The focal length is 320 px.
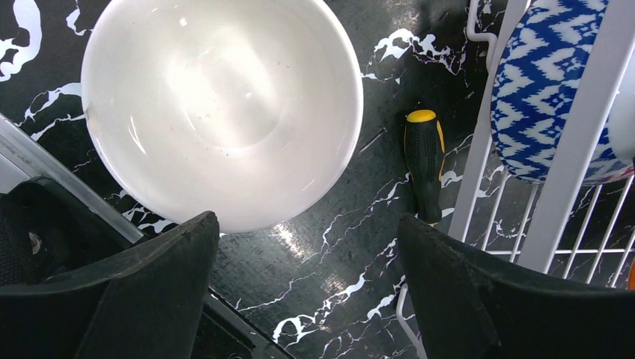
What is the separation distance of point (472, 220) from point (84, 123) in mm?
281

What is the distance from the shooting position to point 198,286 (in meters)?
0.124

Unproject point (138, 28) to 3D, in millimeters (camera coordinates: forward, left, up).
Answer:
(132, 71, 64)

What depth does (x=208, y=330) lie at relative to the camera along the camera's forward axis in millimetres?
244

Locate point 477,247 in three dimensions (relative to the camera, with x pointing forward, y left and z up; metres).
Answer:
(0.271, -0.140, -0.054)

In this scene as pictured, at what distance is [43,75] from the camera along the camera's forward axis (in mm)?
173

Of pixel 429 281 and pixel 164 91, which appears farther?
pixel 164 91

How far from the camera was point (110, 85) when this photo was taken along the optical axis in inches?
5.17

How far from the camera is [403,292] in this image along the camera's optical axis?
26.7cm

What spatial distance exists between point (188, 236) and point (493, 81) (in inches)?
6.55

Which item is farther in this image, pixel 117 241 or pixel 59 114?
pixel 117 241

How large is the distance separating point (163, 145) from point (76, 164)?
6.9 centimetres

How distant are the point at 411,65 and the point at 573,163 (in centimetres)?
11.5

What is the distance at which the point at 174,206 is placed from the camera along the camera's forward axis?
0.486 feet

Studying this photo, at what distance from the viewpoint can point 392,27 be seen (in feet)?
0.665

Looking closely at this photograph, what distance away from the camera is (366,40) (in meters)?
0.202

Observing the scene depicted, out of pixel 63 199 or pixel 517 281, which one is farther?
pixel 63 199

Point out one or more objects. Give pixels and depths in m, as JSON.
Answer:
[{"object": "table", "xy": [337, 292], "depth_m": 0.258}, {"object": "rack", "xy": [486, 143], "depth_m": 0.180}, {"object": "pale bowl", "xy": [220, 105], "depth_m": 0.187}, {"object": "black-and-yellow tool handle", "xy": [424, 168], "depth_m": 0.214}]
